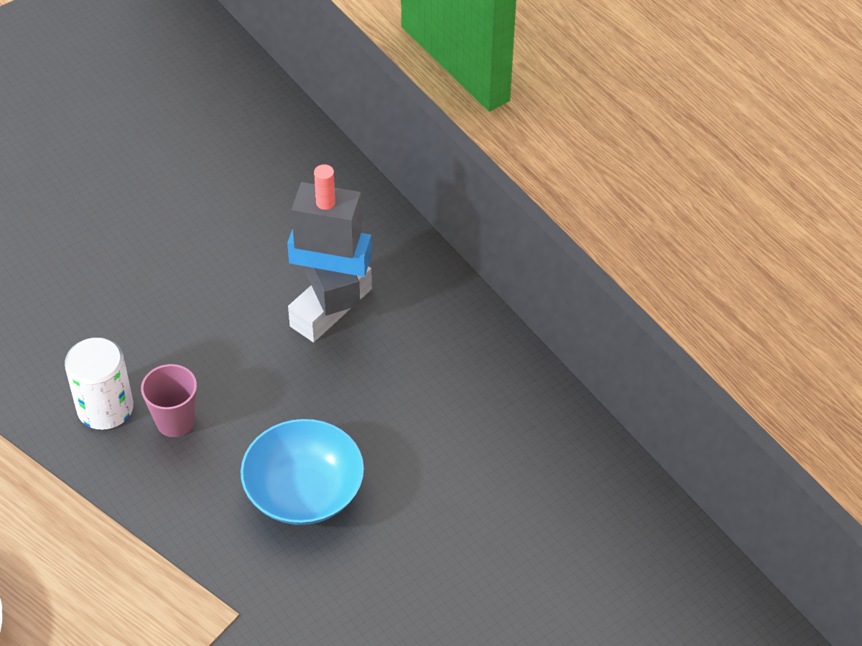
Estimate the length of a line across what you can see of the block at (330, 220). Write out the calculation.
True span: about 9.2 cm
Edges: (292, 214), (361, 226)
Span in the image = sqrt((361 - 292)^2 + (226 - 214)^2) = 70 px
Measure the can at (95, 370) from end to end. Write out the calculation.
True span: about 12.5 cm
Edges: (89, 338), (108, 428)
Span in the image = sqrt((108 - 89)^2 + (428 - 338)^2) = 92 px
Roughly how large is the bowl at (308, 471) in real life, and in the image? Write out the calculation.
True span: about 15.3 cm
Edges: (241, 471), (363, 471)
Span in the image = 363 - 241 = 122 px
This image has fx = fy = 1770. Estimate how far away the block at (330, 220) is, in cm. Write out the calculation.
Depth = focal length * true span / span in the image = 1770 * 9.2 / 70 = 232.6 cm
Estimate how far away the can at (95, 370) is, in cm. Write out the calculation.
Depth = focal length * true span / span in the image = 1770 * 12.5 / 92 = 240.5 cm
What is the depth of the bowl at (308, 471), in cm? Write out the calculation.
Depth = focal length * true span / span in the image = 1770 * 15.3 / 122 = 222.0 cm
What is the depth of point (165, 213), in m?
2.537
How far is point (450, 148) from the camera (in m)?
2.355
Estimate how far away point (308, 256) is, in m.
2.334
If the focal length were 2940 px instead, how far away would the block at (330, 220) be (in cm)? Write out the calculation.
Depth = focal length * true span / span in the image = 2940 * 9.2 / 70 = 386.4 cm
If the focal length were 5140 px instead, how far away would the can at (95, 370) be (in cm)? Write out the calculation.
Depth = focal length * true span / span in the image = 5140 * 12.5 / 92 = 698.4 cm
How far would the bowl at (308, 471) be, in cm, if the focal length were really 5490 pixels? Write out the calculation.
Depth = focal length * true span / span in the image = 5490 * 15.3 / 122 = 688.5 cm
